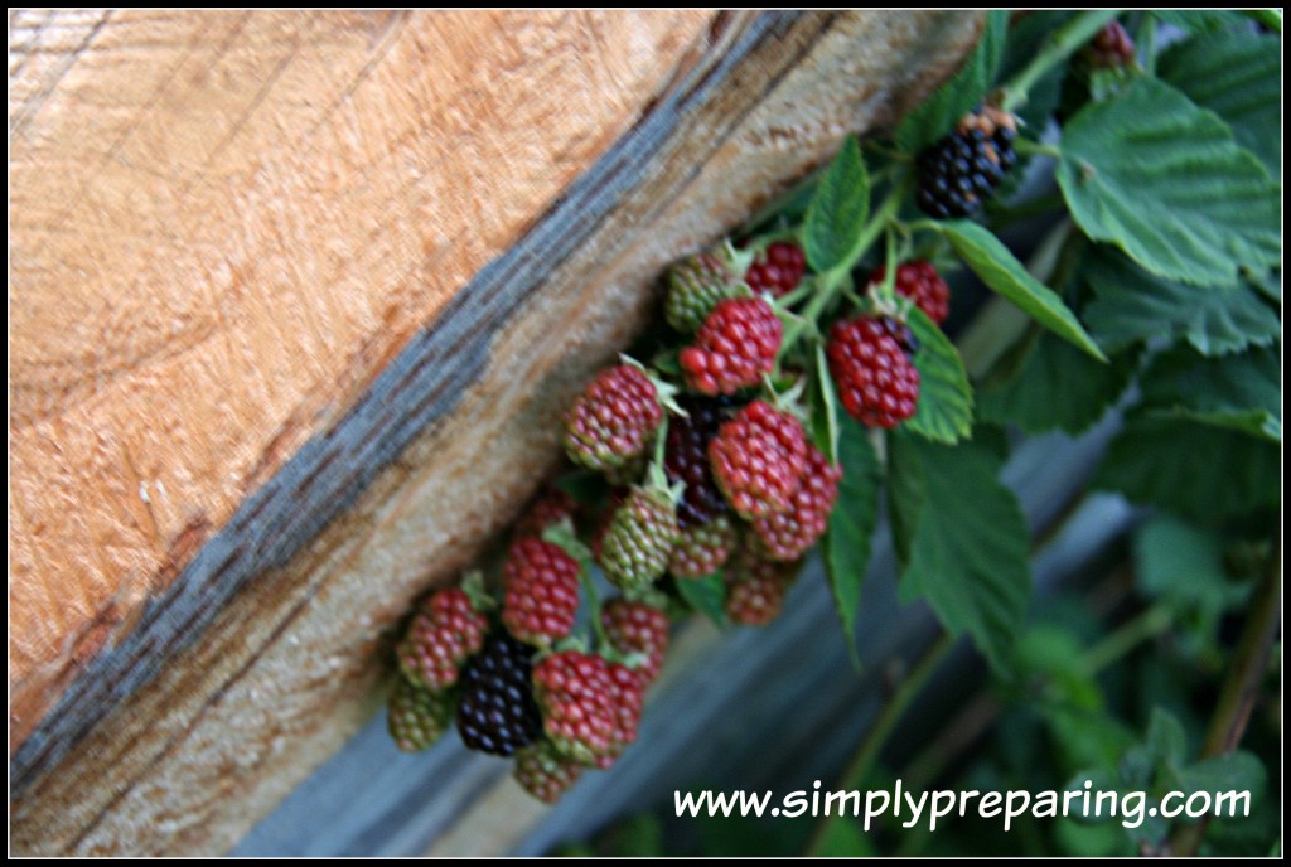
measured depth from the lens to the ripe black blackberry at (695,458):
273 mm.
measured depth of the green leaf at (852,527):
309 mm.
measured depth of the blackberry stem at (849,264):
282 mm.
